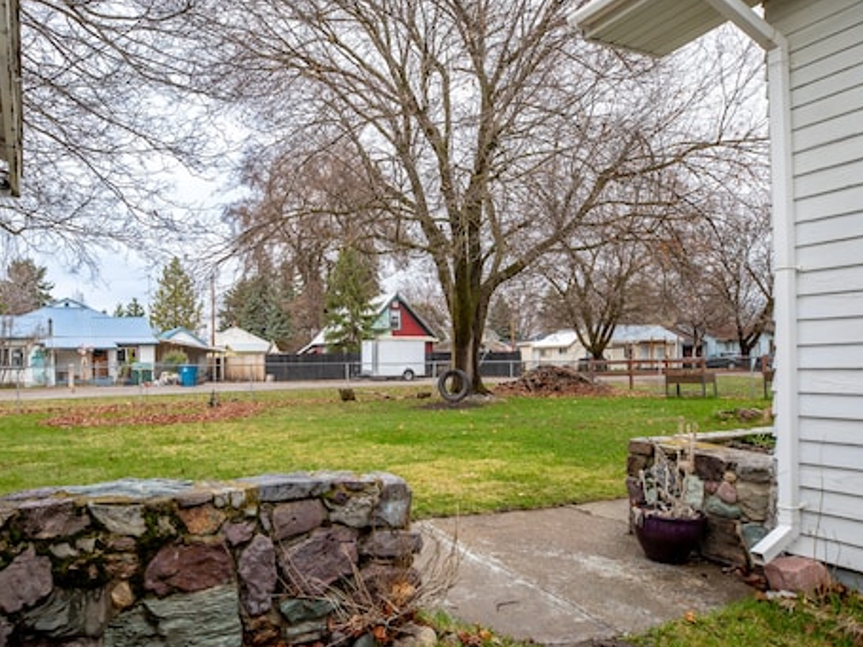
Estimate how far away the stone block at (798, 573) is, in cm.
326.7
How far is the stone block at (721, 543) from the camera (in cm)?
391.4
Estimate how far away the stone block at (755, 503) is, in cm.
372.5
